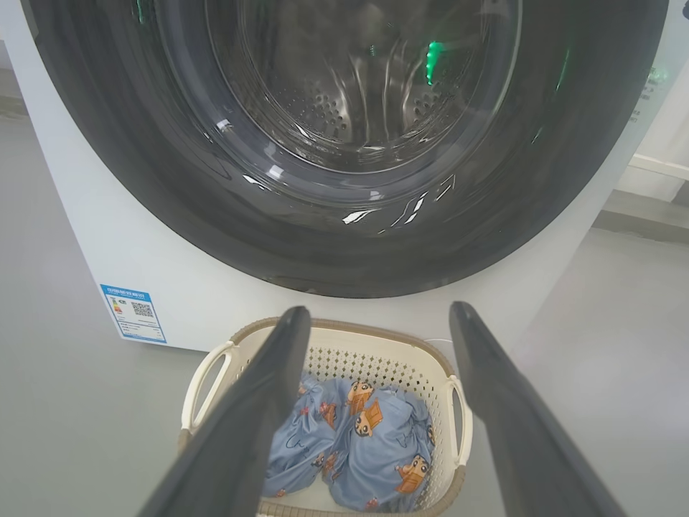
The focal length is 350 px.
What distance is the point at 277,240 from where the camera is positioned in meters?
0.389

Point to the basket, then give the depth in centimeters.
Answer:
(390, 358), 50.0 centimeters

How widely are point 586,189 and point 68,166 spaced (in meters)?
0.549

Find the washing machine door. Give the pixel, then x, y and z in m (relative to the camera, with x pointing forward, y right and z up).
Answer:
(146, 179), at (0.369, -0.191, 0.076)

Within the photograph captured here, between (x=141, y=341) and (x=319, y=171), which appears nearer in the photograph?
(x=319, y=171)

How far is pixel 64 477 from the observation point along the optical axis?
44.2 cm

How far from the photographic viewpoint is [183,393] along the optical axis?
21.36 inches

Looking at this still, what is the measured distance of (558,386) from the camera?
60.7 centimetres

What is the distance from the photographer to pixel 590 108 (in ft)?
0.843

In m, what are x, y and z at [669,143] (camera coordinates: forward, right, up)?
(1.099, 1.149, 0.415)

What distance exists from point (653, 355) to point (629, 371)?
0.365ft

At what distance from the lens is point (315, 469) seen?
0.424m

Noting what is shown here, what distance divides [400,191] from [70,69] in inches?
12.13

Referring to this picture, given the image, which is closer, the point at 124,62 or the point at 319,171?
the point at 124,62

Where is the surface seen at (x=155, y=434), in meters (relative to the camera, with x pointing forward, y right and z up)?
(0.493, -0.256, -0.239)

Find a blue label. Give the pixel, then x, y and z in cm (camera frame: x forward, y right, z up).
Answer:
(133, 314), at (54.1, -30.4, -8.2)

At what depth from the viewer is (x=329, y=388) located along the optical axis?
18.08 inches

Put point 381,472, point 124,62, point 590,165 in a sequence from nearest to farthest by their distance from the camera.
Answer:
point 590,165
point 124,62
point 381,472

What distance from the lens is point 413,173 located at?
378 millimetres

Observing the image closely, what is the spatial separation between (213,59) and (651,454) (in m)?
0.858
